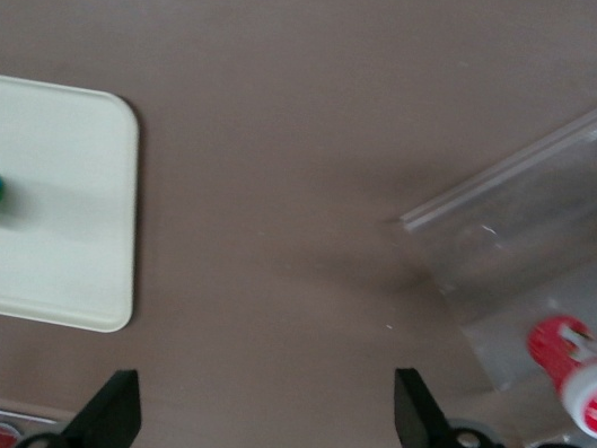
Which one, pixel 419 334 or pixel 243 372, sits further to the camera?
pixel 243 372

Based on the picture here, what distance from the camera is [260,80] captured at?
40.8cm

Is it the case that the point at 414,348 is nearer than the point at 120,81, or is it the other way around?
the point at 120,81

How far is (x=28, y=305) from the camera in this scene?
0.50 metres

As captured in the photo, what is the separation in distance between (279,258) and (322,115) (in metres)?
0.16

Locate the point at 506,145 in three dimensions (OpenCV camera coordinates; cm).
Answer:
(19.7, -7.5, 41.2)

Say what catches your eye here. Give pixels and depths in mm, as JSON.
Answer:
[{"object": "tray", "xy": [54, 211], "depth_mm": 463}, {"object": "red-and-white-lidded bottle", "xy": [590, 375], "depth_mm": 298}]

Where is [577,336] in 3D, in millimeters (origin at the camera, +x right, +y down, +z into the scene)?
(218, 88, 338)

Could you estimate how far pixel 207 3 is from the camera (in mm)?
390

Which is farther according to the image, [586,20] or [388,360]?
[388,360]

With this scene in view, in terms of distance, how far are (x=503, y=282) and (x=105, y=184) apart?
429 mm

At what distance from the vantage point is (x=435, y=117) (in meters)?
0.41

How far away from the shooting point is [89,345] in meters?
0.52

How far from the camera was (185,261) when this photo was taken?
1.554 feet

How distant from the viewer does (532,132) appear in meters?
0.41

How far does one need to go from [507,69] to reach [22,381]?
0.65 meters

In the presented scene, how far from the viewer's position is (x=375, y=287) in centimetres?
46.8

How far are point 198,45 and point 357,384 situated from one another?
404 millimetres
